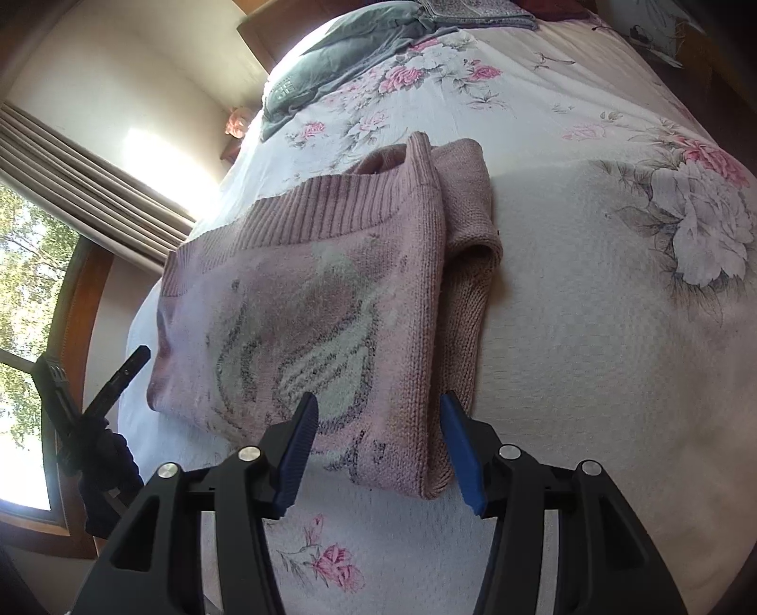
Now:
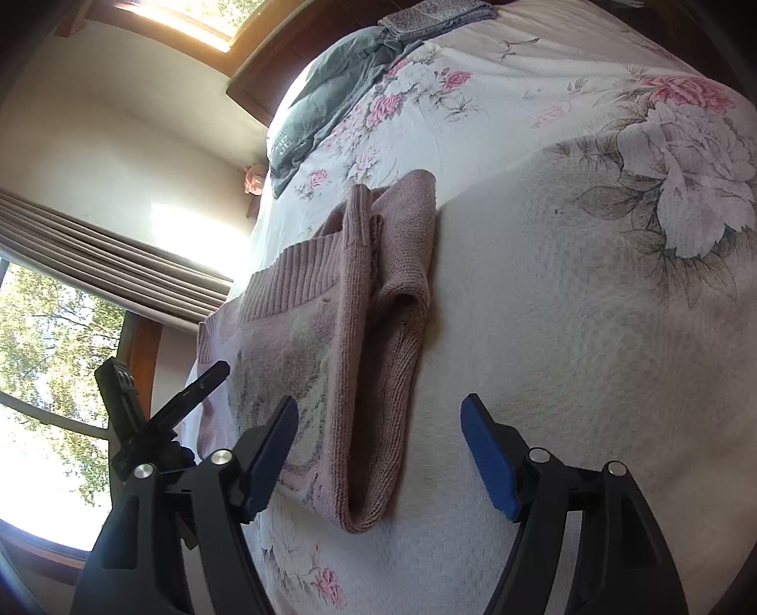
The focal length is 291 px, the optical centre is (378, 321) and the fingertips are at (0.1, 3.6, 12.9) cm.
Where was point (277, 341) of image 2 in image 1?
[298, 273]
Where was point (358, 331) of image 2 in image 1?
[439, 270]
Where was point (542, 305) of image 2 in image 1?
[600, 286]
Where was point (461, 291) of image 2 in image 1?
[524, 259]
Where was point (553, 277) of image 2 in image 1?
[607, 267]
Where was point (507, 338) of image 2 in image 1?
[573, 306]
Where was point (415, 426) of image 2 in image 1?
[483, 380]
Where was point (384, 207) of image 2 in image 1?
[437, 163]
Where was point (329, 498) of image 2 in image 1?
[403, 459]
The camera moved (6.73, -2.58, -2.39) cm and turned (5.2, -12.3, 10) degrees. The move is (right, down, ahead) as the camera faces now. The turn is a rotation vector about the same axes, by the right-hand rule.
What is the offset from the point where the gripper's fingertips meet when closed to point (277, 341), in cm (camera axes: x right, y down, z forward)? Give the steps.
Same point in image 1: (298, 273)
Lens distortion: small
Without the rotation = (298, 273) rotated by (-5.2, 12.3, -10) degrees = (358, 310)
Parallax in x = 358 − 277 = 81 px
Pixels from centre = 358 − 378 = -20 px
Depth = (focal length × move right − pixels from centre × move ahead) ÷ parallax = (291 × 6.73 − (-20) × (-2.39)) ÷ 81 = (1958.43 − 47.8) ÷ 81 = 1910.63 ÷ 81 = 23.6 cm
Right of the camera ≈ -8.5 cm
Down from the camera ≈ 1.8 cm
From the fingertips = (right, down, depth) − fingertips = (-8.5, 1.8, 23.6) − (0.1, 3.6, 12.9) = (-8.6, -1.8, 10.7) cm
Would closing now pinch that exact spot? no
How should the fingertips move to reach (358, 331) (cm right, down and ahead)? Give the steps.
Same point in image 1: (439, 270)
Lens distortion: small
Without the rotation = (439, 270) rotated by (-5.2, 12.3, -10) degrees = (498, 278)
Parallax in x = 498 − 358 = 140 px
Pixels from centre = 498 − 378 = 120 px
Depth = (focal length × move right − pixels from centre × move ahead) ÷ parallax = (291 × 6.73 − 120 × (-2.39)) ÷ 140 = (1958.43 − (-286.8)) ÷ 140 = 2245.23 ÷ 140 = 16.0 cm
Right of the camera = (x − centre x) × depth ÷ focal length = (358 − 378) × 16.0 ÷ 291 = -1.1 cm
Down from the camera = (y − centre y) × depth ÷ focal length = (331 − 321) × 16.0 ÷ 291 = 0.5 cm
From the fingertips = (right, down, depth) − fingertips = (-1.1, 0.5, 16.0) − (0.1, 3.6, 12.9) = (-1.2, -3.1, 3.1) cm
Would closing now pinch that exact spot? no
